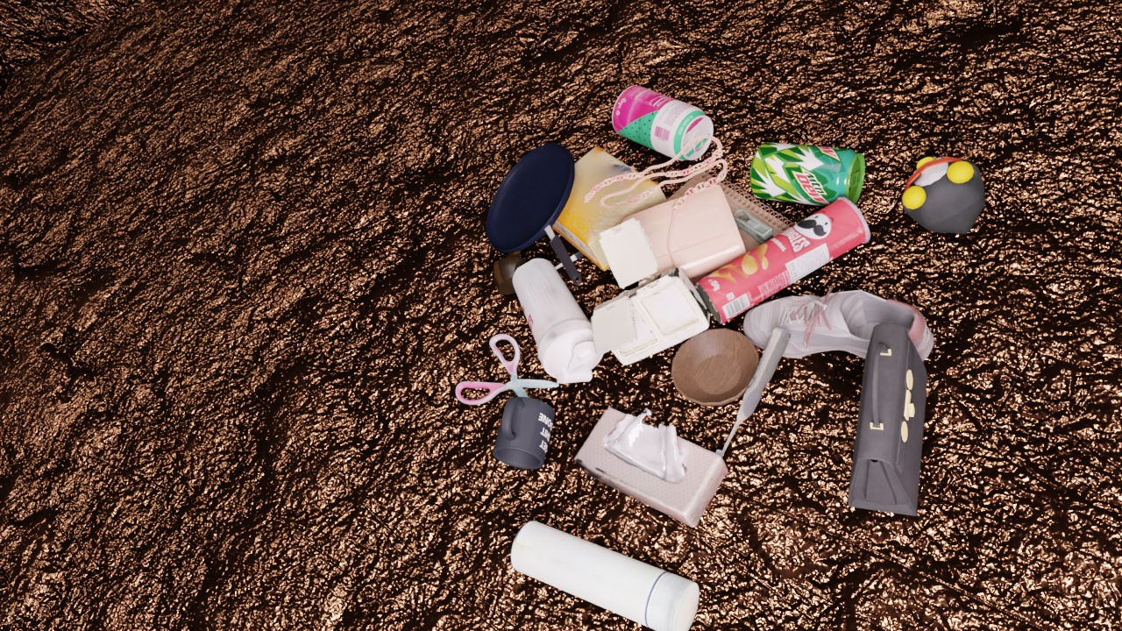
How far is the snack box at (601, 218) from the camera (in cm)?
128.1
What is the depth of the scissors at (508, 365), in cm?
121.9
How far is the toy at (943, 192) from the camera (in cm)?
105.9
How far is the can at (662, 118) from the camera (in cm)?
133.8
